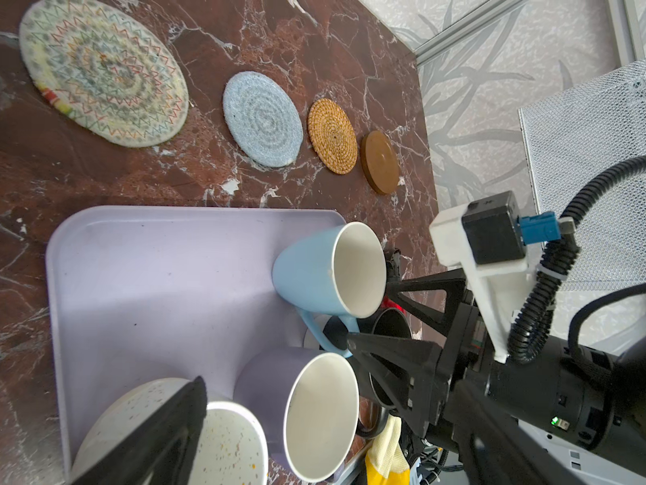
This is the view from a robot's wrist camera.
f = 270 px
remaining gripper advance to the tray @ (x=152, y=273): 12.7 centimeters
remaining gripper advance to the light blue mug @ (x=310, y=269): 14.9 centimeters
required lateral move for the light blue mug: left
